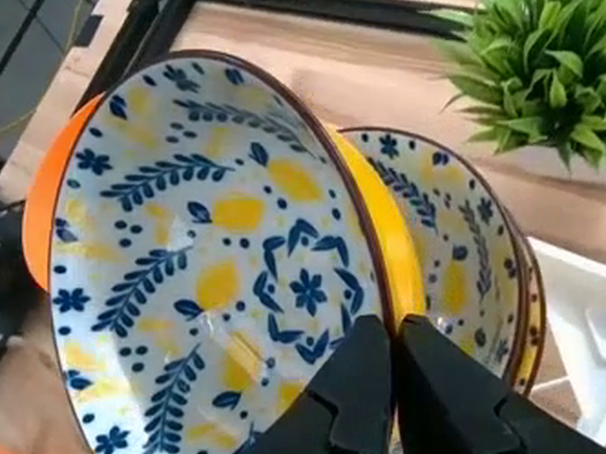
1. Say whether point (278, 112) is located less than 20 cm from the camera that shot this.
yes
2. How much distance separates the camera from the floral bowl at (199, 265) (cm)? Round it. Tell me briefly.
18 cm.
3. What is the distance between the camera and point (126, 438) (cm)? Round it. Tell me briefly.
Its depth is about 17 cm.
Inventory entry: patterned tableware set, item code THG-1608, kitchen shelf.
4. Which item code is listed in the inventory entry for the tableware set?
The listed item code is THG-1608.
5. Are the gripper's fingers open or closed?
Nearly closed
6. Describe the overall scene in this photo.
A black gripper reaches in from the bottom of the view toward a group of bowls on a light wooden surface. Some bowls are white with blue floral and yellow patterns, and plain yellow and orange ones show between and behind them. A green leafy plant is at the top right, with a white object at the right edge.
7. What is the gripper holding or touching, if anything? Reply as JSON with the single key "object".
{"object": "rim of a patterned bowl"}
